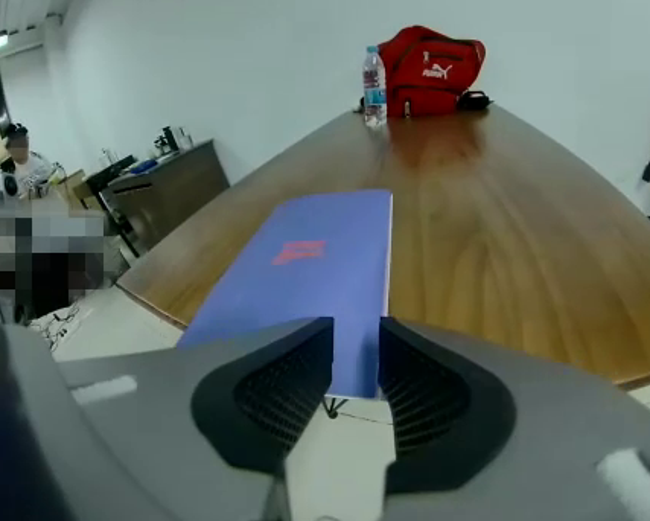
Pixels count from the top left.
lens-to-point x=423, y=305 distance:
139 mm
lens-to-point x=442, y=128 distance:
408 mm
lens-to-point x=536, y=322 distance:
102 mm
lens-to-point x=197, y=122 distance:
1190 mm
